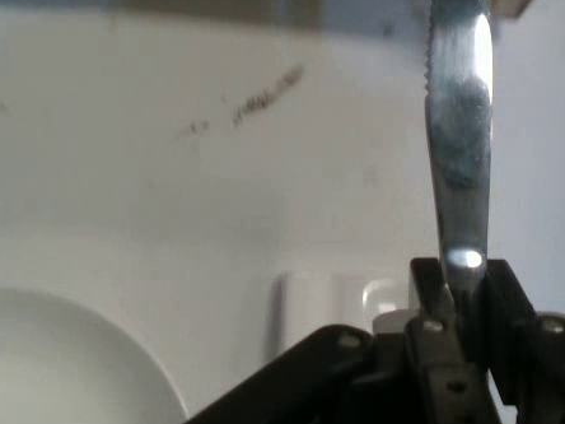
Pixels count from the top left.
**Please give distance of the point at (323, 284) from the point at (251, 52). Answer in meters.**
0.131 m

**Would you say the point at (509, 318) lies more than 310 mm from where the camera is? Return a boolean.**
false

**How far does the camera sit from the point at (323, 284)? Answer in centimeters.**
36.0 cm

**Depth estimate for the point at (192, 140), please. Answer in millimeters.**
391 mm

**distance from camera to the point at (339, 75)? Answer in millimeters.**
404 mm

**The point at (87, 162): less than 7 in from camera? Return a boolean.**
false

